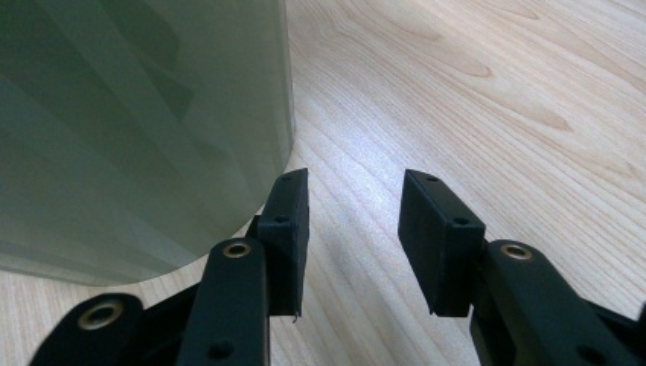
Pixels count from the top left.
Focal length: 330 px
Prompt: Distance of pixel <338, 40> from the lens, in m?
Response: It's 0.218 meters away.

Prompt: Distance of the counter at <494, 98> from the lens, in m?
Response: It's 0.182 meters away.

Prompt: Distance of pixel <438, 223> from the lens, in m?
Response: It's 0.077 meters away.

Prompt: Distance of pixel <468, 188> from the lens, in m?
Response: It's 0.156 meters away.

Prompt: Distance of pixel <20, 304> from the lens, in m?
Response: It's 0.144 meters away.

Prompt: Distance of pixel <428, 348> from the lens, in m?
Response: It's 0.124 meters away.

